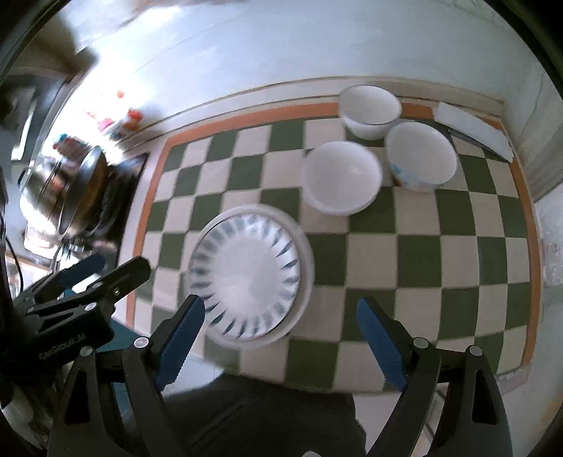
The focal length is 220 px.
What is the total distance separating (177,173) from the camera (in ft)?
1.508

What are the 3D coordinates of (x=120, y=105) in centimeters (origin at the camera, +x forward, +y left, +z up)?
(40.3, 45.8, 37.9)

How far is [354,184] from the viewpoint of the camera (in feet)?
1.016

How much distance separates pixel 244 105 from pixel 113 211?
1.541 ft

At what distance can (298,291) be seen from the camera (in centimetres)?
26.4

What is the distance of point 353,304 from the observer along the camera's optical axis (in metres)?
0.284

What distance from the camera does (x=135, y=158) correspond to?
21.88 inches

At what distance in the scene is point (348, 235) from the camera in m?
0.311

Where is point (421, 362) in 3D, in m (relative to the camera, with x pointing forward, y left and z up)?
(0.057, -0.050, -0.045)

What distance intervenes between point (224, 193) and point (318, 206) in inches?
7.74

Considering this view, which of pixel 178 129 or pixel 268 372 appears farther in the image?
pixel 178 129

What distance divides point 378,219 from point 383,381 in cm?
24.2

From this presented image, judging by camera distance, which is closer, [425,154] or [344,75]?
[425,154]

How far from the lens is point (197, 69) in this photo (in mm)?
339

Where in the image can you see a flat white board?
(475, 130)

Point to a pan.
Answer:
(77,190)

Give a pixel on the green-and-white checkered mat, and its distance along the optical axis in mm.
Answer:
(415, 253), 273 mm

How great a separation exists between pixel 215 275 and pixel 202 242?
0.056 meters

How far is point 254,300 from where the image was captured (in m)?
0.302

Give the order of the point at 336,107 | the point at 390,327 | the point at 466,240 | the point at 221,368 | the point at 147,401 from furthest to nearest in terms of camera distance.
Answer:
the point at 336,107
the point at 221,368
the point at 466,240
the point at 390,327
the point at 147,401
